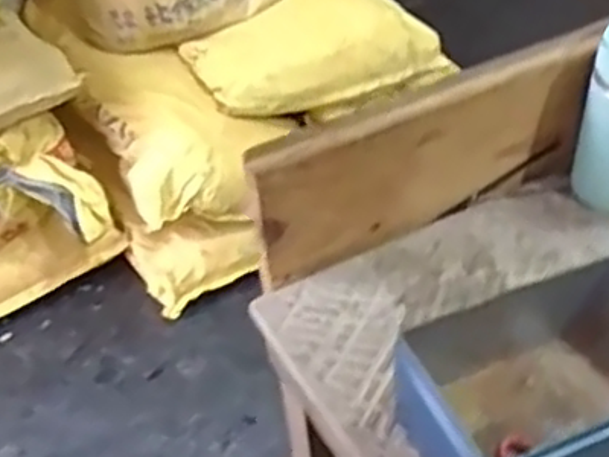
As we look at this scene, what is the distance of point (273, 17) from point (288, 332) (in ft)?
4.485

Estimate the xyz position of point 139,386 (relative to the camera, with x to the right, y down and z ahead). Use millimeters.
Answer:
(-298, 288, 1678)

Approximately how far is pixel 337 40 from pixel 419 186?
124.2 cm

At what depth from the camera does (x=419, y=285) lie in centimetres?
57.0

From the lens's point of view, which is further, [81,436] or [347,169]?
[81,436]

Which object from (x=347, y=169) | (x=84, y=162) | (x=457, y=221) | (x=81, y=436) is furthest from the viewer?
(x=84, y=162)

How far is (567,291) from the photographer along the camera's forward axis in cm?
50.0

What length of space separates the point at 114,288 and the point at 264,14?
2.083 feet

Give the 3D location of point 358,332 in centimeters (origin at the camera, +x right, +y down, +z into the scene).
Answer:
(3.3, 6.2, 54.1)

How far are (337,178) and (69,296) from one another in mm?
1420

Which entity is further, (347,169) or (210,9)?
(210,9)

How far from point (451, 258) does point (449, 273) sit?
2.1cm

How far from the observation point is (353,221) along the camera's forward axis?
1.912 ft

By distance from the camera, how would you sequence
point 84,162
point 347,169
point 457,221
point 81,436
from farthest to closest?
point 84,162 > point 81,436 > point 457,221 > point 347,169

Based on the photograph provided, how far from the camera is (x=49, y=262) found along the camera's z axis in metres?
1.803

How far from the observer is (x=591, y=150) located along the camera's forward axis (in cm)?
59.7

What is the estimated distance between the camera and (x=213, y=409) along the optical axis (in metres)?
1.552

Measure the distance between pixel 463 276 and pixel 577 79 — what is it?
0.493 feet

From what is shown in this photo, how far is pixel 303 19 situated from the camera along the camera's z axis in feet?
5.874

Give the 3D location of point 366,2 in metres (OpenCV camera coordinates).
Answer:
(0.123, -0.442, 1.797)

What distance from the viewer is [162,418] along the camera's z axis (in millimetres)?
1654

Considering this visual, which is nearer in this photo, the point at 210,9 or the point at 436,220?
the point at 436,220

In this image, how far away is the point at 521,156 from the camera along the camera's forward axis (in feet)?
2.046
